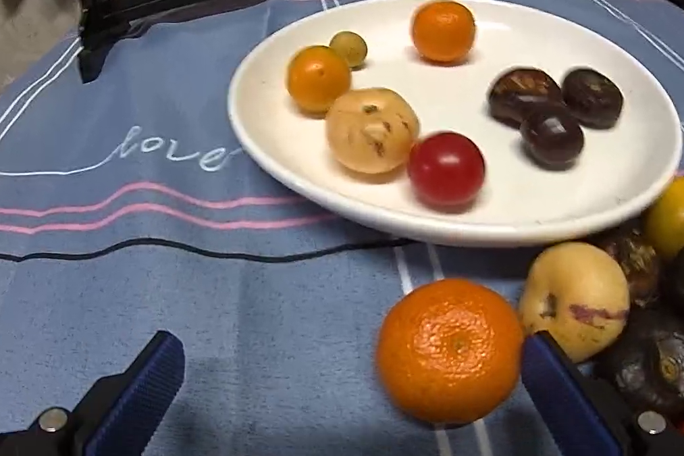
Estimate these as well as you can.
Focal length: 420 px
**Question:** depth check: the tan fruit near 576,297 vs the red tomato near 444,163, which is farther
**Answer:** The red tomato

